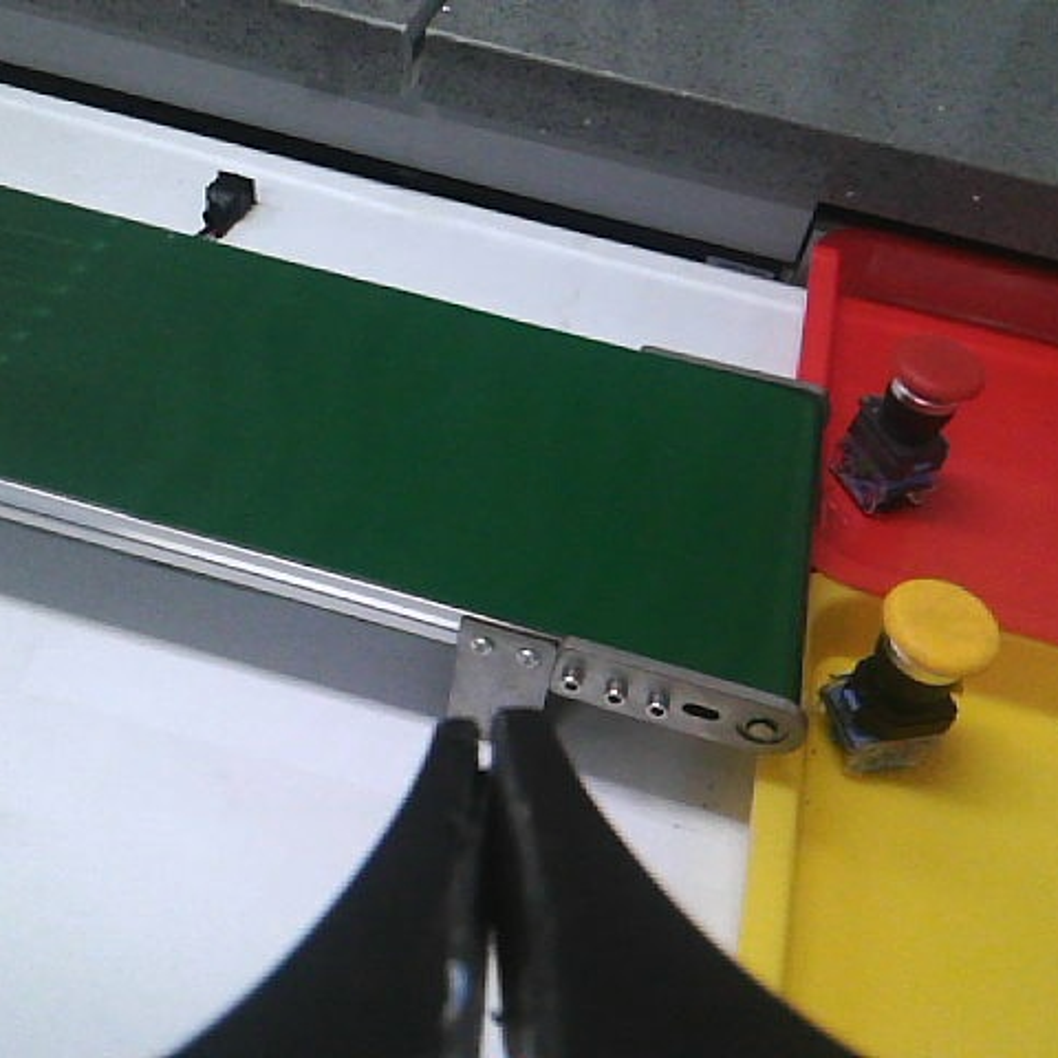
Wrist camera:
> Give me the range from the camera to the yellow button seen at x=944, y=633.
35.1 centimetres
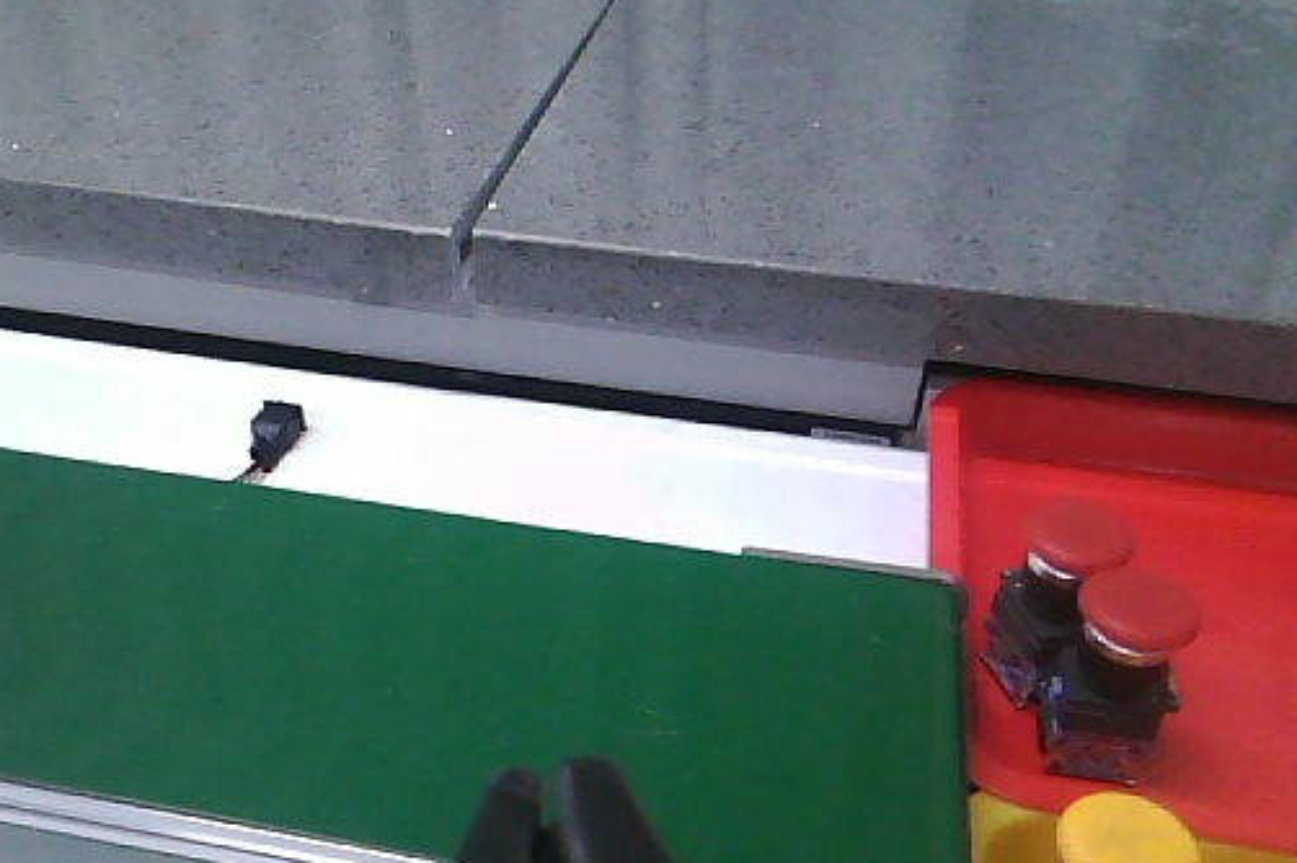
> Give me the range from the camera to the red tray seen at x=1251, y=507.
58.0 centimetres
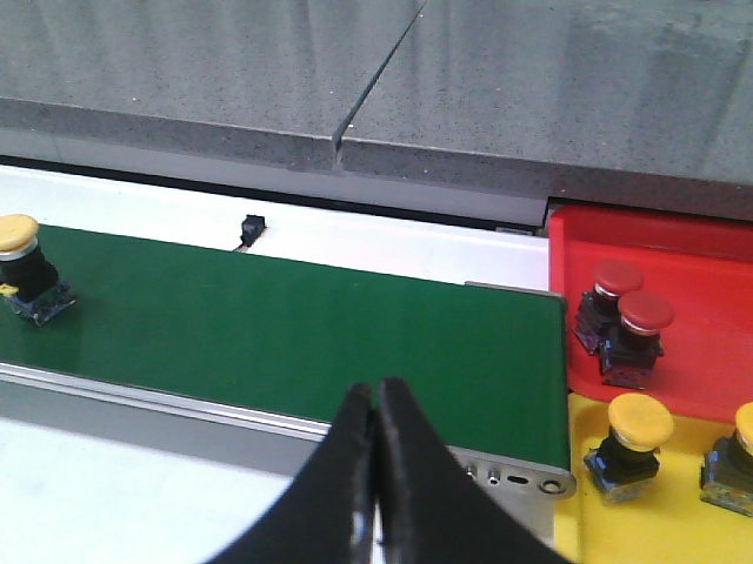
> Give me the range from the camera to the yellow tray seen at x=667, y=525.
37.6 centimetres
